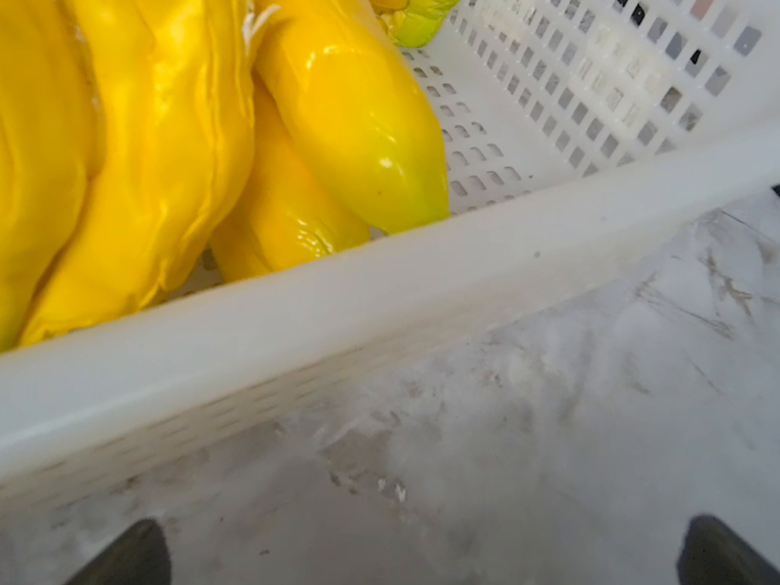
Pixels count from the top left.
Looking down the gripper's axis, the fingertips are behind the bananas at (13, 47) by 28 millimetres.
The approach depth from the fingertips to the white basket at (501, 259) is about 7 millimetres.
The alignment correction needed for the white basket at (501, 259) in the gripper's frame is 10 millimetres right and 51 millimetres up.
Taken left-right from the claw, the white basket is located 10 millimetres right.
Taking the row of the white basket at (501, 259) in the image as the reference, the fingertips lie below it.
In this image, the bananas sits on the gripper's left.
